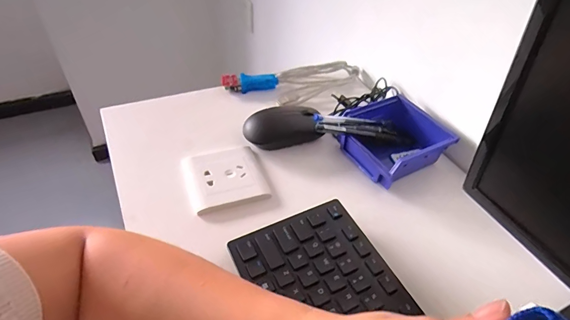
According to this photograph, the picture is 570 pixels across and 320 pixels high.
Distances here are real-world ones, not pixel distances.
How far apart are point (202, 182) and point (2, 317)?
22.6 cm

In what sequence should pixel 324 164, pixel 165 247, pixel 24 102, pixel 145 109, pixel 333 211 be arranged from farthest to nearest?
pixel 24 102 → pixel 145 109 → pixel 324 164 → pixel 333 211 → pixel 165 247

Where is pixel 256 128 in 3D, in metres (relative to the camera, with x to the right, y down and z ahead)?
(-0.036, -0.040, 0.471)

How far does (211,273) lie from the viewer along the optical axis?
26.5 centimetres

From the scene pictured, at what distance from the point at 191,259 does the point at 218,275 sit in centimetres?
2.6

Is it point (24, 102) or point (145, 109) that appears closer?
point (145, 109)

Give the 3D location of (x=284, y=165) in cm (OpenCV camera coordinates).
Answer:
(0.0, 0.7, 45.9)

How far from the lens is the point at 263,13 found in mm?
1076

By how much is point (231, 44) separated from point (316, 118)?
698mm

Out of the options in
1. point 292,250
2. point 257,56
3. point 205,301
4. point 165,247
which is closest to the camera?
point 205,301

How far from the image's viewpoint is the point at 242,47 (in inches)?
42.18

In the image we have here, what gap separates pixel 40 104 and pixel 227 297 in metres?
1.715

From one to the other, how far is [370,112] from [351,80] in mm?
120

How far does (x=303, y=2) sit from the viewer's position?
43.46 inches

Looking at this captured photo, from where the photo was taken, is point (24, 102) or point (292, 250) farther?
point (24, 102)

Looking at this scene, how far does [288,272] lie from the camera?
12.95 inches

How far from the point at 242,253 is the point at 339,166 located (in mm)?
176

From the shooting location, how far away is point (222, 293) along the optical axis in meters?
0.249

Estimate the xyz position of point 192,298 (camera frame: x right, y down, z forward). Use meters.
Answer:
(-0.062, 0.093, 0.245)

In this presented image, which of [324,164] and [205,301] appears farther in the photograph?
[324,164]

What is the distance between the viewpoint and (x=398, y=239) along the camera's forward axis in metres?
0.378

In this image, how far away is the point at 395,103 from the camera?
0.492 meters

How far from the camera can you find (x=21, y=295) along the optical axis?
8.81 inches
